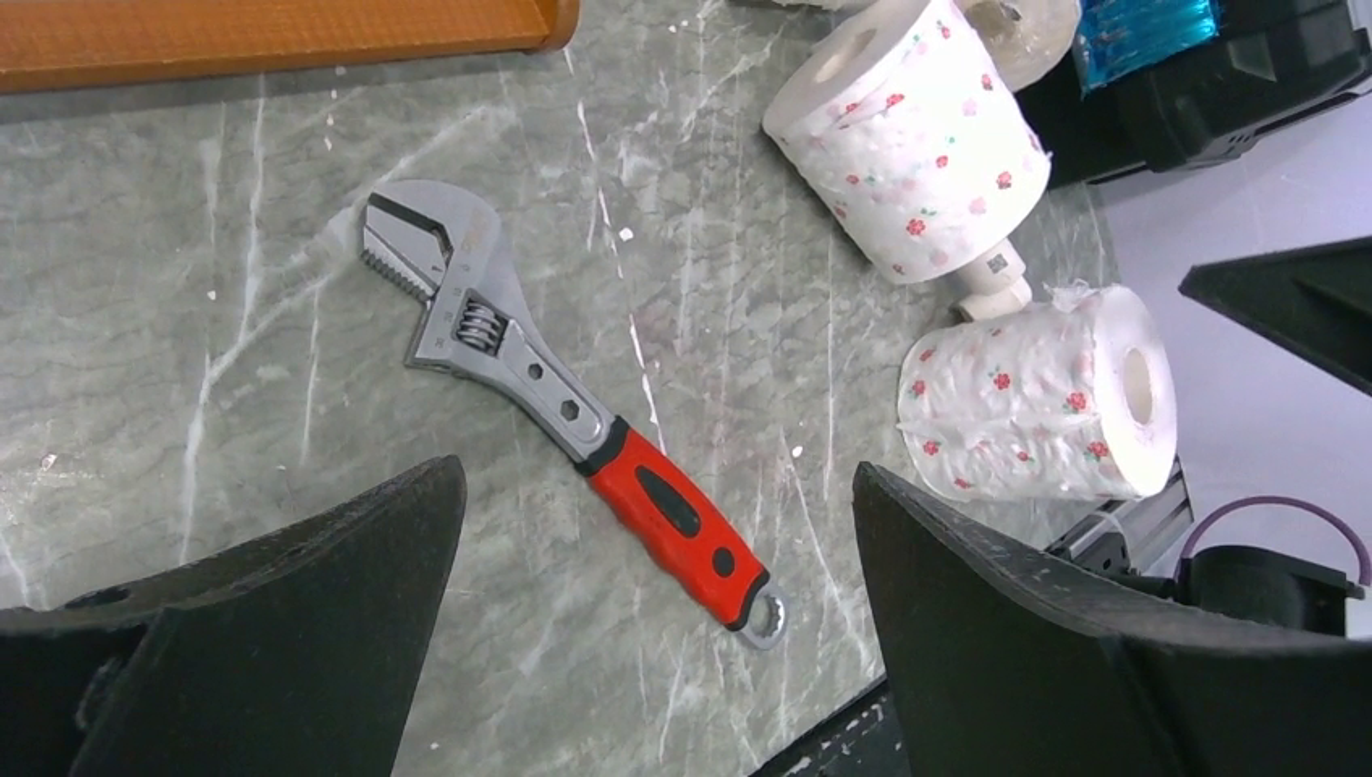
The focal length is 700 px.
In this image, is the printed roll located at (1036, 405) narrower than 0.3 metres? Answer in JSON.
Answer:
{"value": true}
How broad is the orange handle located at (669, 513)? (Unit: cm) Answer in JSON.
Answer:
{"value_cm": 3.4}
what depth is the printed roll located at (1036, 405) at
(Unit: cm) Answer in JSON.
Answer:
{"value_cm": 36.2}
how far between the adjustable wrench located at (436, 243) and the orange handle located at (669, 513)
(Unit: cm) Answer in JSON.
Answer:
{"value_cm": 14.0}
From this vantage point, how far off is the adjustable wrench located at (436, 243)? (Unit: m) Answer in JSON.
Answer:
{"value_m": 0.249}
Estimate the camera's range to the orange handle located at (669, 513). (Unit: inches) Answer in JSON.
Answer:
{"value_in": 11.5}
